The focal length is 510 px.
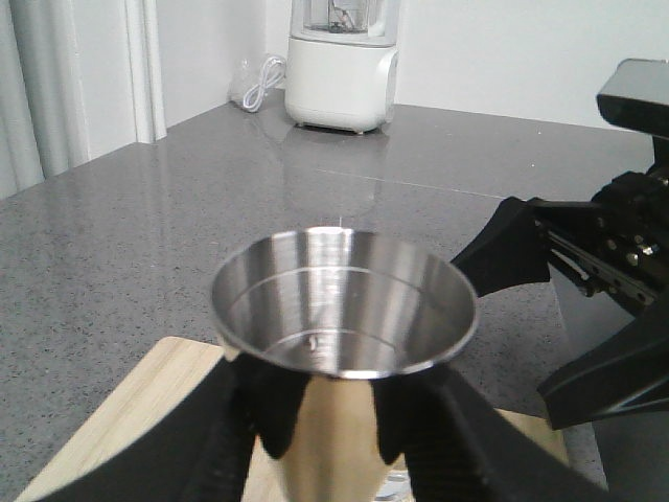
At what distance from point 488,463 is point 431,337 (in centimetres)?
3.3

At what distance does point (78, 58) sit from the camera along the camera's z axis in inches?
27.28

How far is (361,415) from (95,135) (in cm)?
77.6

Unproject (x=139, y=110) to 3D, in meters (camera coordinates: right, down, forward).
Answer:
(-0.309, -0.189, 0.820)

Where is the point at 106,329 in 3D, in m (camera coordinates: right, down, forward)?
(-0.178, 0.078, 0.404)

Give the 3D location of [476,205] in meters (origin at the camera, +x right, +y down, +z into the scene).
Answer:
(0.195, -0.034, 0.715)

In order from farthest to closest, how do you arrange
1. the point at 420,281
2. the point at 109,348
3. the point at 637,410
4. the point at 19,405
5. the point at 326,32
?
the point at 326,32, the point at 109,348, the point at 19,405, the point at 637,410, the point at 420,281

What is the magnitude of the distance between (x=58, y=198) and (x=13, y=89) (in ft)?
0.442

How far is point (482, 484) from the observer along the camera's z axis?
0.067 m

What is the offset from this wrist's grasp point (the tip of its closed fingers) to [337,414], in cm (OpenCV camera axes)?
(0.1, -0.5, -3.8)

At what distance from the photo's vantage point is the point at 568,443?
0.340 meters

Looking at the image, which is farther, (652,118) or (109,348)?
(109,348)

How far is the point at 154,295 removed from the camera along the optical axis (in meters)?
0.451

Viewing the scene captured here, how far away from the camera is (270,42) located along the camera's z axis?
4.181ft

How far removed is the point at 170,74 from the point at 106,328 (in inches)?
24.34

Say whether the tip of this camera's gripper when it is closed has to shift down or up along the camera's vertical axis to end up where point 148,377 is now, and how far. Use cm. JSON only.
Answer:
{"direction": "down", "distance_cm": 6.2}

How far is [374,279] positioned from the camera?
0.375 ft

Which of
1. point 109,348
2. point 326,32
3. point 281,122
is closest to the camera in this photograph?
point 109,348

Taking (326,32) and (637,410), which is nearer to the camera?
(637,410)

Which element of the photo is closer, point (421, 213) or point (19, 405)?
point (19, 405)

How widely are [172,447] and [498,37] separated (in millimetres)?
1280

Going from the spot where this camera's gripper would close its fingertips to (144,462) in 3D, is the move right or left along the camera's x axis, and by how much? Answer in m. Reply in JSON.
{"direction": "left", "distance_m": 0.025}

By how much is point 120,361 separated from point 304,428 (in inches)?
13.12

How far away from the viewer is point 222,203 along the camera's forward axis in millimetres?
646

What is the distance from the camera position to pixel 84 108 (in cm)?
71.8

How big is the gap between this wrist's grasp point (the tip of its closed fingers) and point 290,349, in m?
0.011

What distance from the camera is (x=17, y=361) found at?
0.364 m
